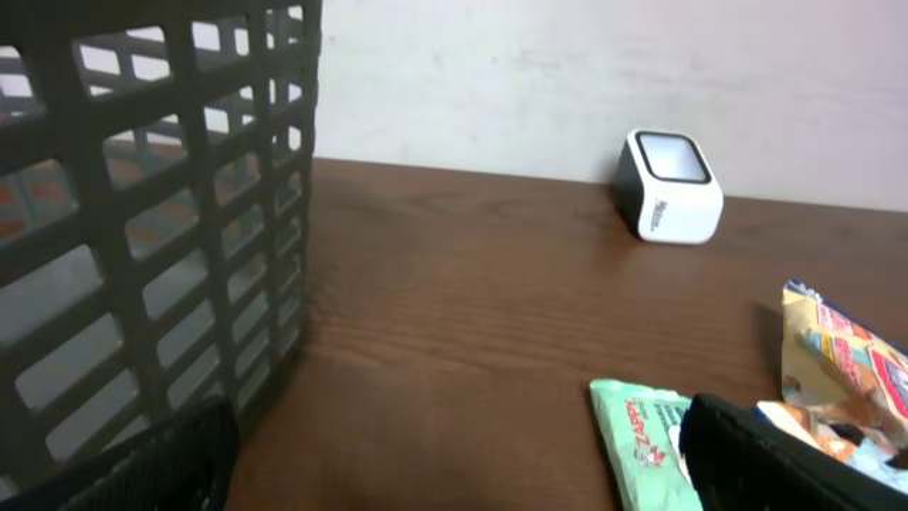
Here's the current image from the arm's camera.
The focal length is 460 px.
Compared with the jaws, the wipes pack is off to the right.
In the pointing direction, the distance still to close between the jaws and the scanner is 38.1 centimetres.
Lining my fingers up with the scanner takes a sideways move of 21.5 centimetres right.
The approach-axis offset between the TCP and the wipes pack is 11.5 centimetres.
